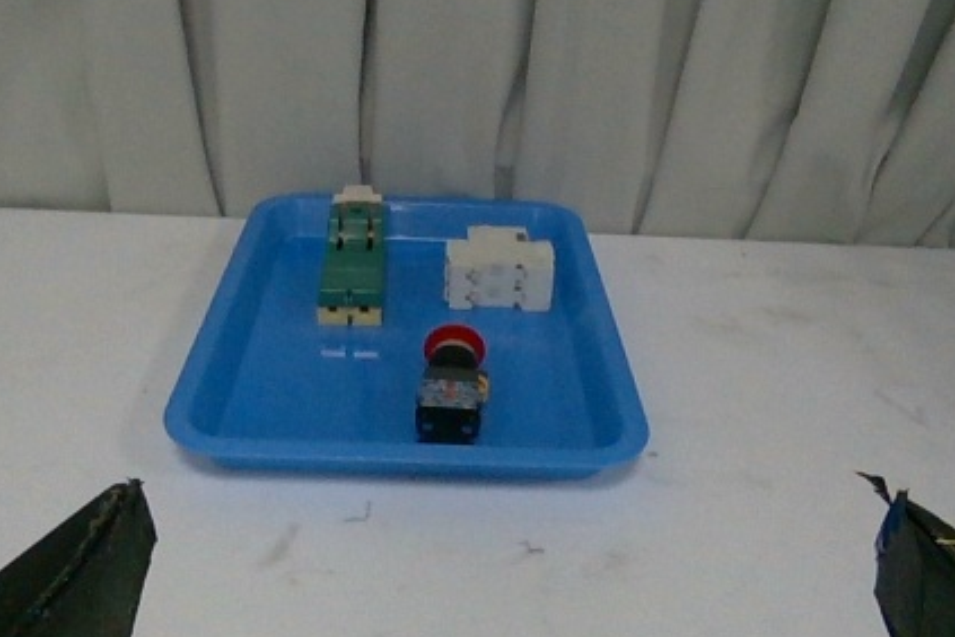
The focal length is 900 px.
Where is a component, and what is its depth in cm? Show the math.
Location: (497, 267)
Opposite edges: (445, 266), (554, 269)
Apparent size = sqrt((554 - 445)^2 + (269 - 266)^2) = 109 px
Real size: about 7.5 cm
Depth = focal length * real size / apparent size = 900 * 7.5 / 109 = 61.9 cm
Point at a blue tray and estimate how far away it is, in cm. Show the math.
Location: (276, 391)
Opposite edges: (200, 329), (620, 344)
Apparent size = sqrt((620 - 200)^2 + (344 - 329)^2) = 420 px
Real size: about 25.7 cm
Depth = focal length * real size / apparent size = 900 * 25.7 / 420 = 55.1 cm
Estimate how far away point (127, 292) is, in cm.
65.2
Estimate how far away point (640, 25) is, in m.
0.637
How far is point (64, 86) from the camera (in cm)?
68.8
